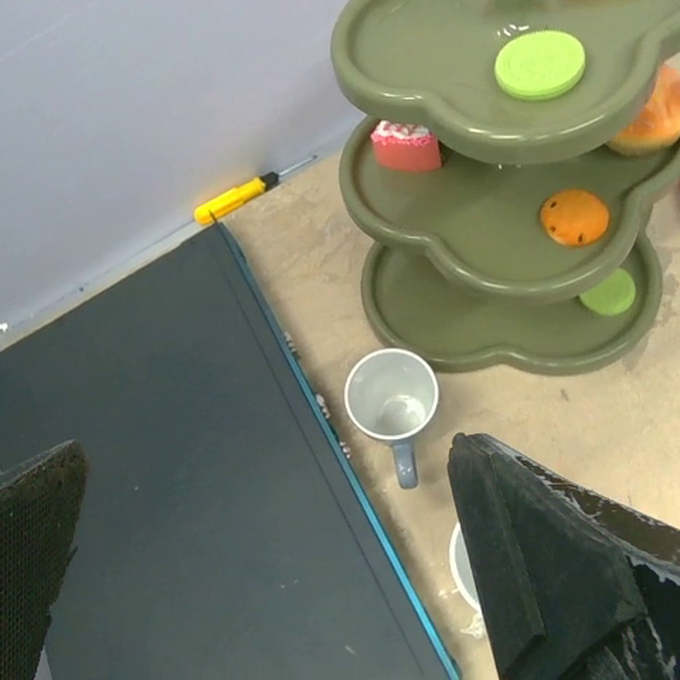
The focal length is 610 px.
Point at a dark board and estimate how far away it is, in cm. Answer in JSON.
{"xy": [235, 577], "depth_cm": 47.2}
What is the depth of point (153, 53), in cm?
50.6
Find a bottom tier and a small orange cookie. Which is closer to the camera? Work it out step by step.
Bottom tier: pixel (469, 332), depth ≈ 53.1 cm
Small orange cookie: pixel (573, 213), depth ≈ 39.5 cm
Comparison: 39.5 < 53.1
Closer: small orange cookie
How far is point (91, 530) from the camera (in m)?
0.515
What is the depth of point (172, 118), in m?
0.567
